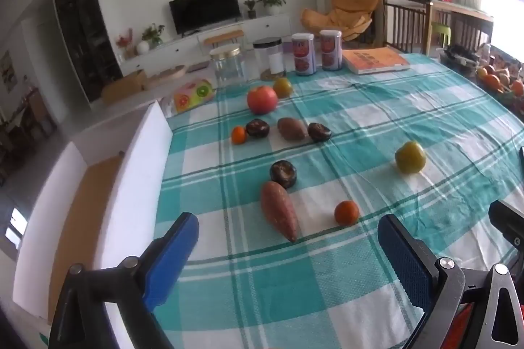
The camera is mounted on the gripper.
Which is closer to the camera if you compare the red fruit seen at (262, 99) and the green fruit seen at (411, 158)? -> the green fruit
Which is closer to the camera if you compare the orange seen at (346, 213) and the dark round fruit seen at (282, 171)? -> the orange
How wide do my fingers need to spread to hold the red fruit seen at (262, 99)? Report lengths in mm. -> about 66 mm
